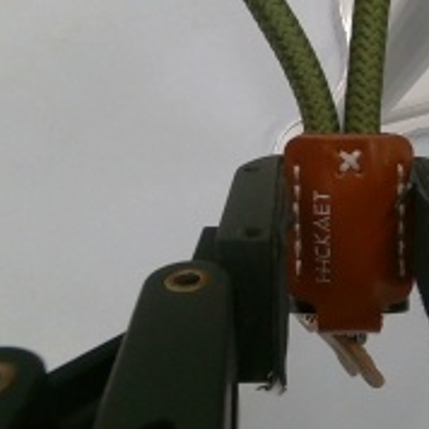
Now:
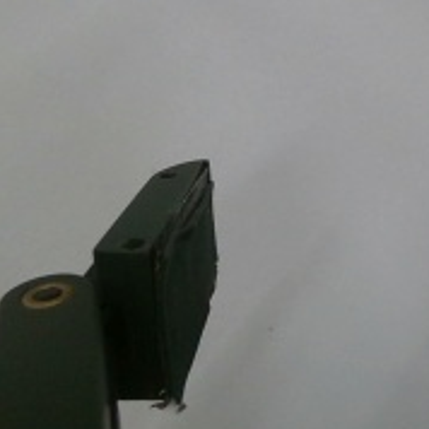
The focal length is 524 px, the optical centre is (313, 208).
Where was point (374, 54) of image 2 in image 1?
out of view
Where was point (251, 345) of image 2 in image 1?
out of view
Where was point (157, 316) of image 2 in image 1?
on the gripper
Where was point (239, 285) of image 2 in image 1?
out of view
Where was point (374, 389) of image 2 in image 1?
out of view
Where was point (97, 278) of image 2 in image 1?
on the gripper
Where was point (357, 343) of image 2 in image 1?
out of view
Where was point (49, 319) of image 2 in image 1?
on the gripper
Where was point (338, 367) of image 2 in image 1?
out of view
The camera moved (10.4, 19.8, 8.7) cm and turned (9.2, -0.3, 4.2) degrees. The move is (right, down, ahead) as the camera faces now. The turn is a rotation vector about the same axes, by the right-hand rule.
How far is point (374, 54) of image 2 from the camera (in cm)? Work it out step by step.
In image 1: out of view, so can't triangulate
Depth: about 21.5 cm
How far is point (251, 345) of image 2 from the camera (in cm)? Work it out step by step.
In image 1: out of view, so can't triangulate
Depth: about 16.5 cm
